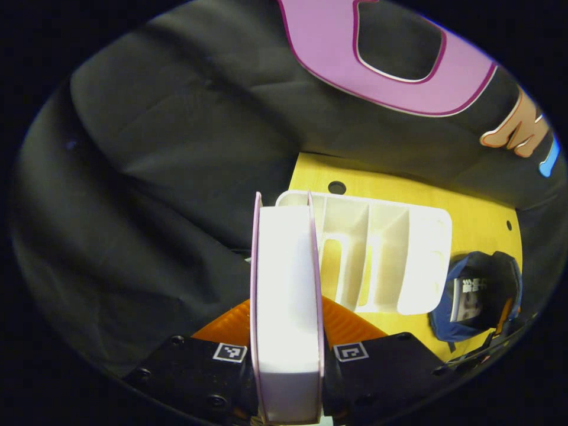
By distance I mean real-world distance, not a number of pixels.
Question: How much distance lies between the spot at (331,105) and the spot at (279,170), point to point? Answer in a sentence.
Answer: distance from the spot at (331,105) to the spot at (279,170) is roughly 35.0 cm

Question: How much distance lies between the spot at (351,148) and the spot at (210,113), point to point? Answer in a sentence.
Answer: distance from the spot at (351,148) to the spot at (210,113) is roughly 34.5 cm

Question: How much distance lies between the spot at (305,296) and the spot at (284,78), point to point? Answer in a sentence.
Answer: distance from the spot at (305,296) to the spot at (284,78) is roughly 34.4 cm

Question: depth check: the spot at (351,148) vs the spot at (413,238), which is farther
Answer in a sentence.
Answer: Given the spot at (351,148) and the spot at (413,238), the farther one from the lens is the spot at (351,148).

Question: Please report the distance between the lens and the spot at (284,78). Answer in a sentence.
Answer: The spot at (284,78) appears at a camera distance of 24.4 cm.

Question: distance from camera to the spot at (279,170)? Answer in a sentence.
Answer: Seen from the camera, the spot at (279,170) lies at a depth of 62.2 cm.

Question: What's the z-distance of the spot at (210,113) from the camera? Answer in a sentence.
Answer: The spot at (210,113) is at a depth of 31.1 cm.

